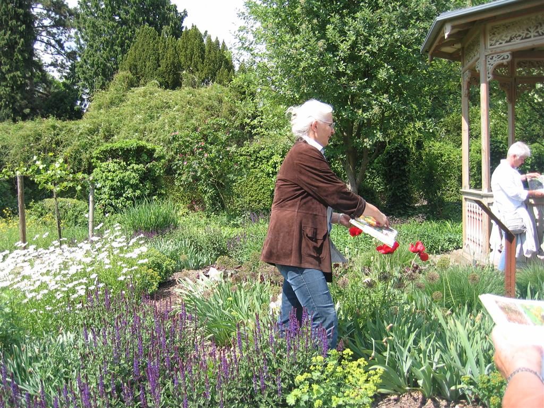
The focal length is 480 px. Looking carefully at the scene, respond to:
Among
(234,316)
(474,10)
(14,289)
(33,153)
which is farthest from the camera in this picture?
(33,153)

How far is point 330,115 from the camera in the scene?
2855 mm

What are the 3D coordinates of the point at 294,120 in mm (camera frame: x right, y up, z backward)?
(134, 504, -2932)

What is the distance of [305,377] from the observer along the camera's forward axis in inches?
96.0

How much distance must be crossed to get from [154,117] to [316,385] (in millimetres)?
14580

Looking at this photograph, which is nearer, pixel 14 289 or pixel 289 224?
pixel 289 224

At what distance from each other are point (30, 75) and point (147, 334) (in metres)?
24.5

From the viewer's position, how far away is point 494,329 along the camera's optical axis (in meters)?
1.27

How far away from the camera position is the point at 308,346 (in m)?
2.67

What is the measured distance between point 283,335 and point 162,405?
845 millimetres

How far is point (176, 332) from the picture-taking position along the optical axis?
294 centimetres

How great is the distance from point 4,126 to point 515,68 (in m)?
16.0

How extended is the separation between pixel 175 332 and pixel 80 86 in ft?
88.1

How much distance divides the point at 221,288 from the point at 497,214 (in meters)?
3.41

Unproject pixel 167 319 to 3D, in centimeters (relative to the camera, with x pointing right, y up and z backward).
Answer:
(-70, -77, -324)

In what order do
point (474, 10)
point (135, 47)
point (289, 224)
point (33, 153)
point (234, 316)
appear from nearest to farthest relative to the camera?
1. point (289, 224)
2. point (234, 316)
3. point (474, 10)
4. point (33, 153)
5. point (135, 47)

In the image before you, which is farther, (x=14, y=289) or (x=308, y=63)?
(x=308, y=63)

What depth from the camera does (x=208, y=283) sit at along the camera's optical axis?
15.4 ft

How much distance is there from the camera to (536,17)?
5727 mm

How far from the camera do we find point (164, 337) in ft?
9.20

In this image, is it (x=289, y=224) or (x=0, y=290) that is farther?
(x=0, y=290)

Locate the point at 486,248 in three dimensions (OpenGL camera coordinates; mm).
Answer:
(2857, -598, -6449)

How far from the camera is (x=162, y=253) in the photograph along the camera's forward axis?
6.79 meters
